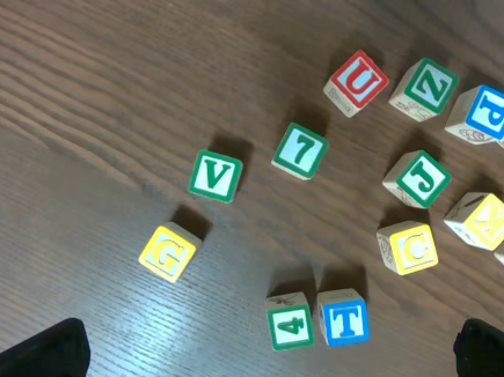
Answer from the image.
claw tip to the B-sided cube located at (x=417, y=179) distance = 20 centimetres
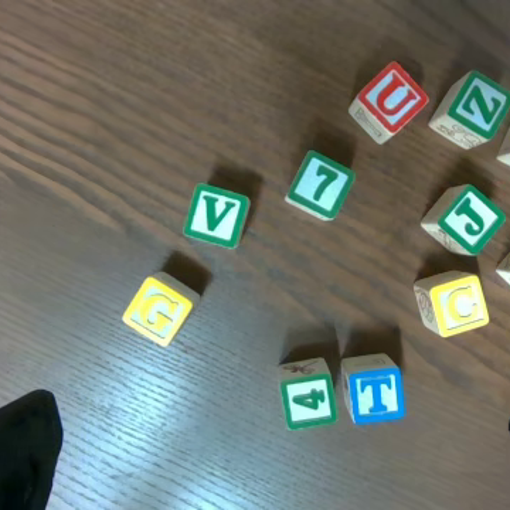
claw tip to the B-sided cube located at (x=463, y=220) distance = 20 centimetres
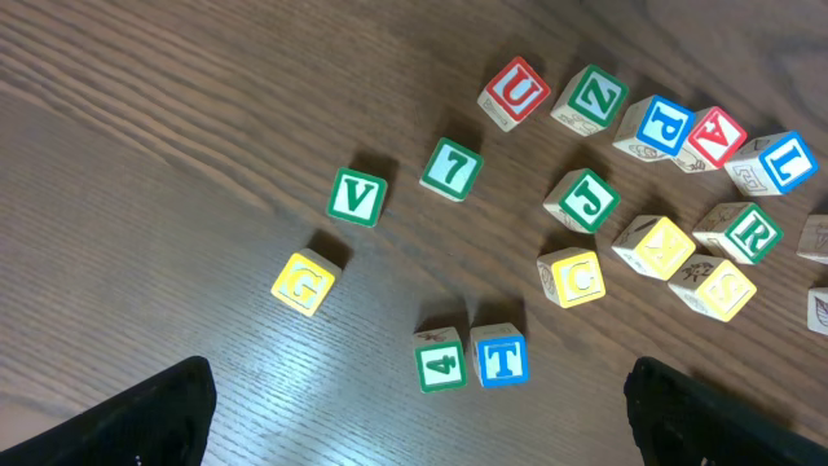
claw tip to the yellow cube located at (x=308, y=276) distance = 17 centimetres
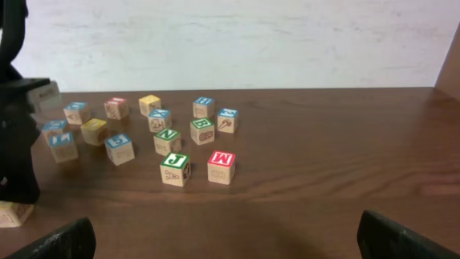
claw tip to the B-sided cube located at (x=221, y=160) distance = 24 centimetres
